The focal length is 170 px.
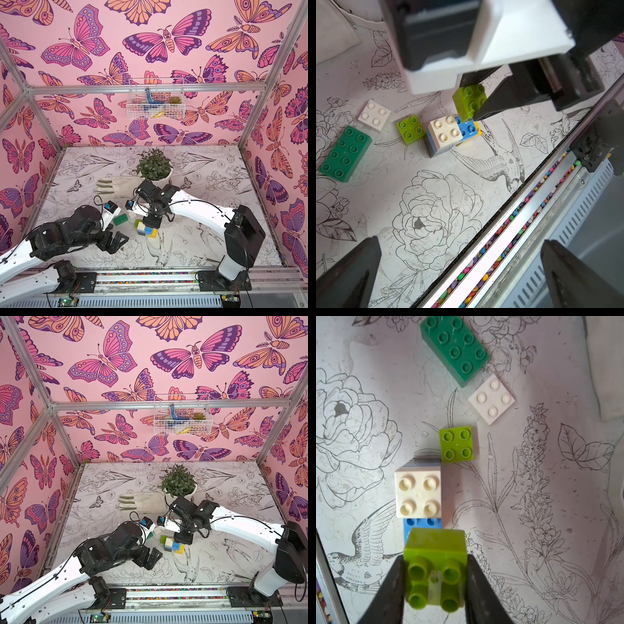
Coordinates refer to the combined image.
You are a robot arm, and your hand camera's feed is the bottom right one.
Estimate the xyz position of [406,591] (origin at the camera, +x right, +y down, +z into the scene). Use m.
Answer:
(-0.031, 0.055, 0.081)

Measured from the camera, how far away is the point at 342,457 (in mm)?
169

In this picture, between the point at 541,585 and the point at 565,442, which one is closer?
the point at 565,442

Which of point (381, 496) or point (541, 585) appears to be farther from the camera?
point (541, 585)

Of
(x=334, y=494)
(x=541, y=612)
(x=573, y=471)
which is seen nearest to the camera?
(x=334, y=494)

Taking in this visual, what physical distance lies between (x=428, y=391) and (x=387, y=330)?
0.227 ft

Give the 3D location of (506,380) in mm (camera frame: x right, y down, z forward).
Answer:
(36, -86, 189)

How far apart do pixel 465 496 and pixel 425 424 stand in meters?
0.088

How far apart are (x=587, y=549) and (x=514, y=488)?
11.1cm

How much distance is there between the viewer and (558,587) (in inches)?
9.32

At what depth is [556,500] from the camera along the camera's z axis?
0.717 feet

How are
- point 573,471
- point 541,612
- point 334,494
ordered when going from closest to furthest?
point 334,494 < point 573,471 < point 541,612

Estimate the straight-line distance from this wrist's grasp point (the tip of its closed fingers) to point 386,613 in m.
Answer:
0.039

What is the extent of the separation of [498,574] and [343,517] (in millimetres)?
196

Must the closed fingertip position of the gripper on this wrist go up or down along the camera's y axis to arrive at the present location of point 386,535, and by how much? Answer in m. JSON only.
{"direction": "down", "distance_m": 0.024}

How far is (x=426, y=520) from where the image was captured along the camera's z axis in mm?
133

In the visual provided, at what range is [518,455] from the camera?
203 millimetres

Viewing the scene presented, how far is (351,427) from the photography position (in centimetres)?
16.6

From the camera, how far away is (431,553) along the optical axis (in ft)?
0.271

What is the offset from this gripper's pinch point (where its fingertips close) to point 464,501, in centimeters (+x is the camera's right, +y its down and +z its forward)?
(1.2, -1.6, 10.7)

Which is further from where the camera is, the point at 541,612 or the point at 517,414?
the point at 541,612

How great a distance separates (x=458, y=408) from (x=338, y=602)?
0.269 metres

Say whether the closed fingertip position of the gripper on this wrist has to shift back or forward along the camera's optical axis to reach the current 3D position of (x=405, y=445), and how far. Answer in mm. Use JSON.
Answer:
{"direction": "forward", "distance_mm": 86}

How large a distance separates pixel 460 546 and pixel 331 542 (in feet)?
0.624

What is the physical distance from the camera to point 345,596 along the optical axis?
193mm

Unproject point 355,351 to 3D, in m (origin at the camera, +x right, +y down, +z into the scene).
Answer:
(-0.118, -0.115, 0.157)

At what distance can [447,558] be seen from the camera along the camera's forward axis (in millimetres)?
84
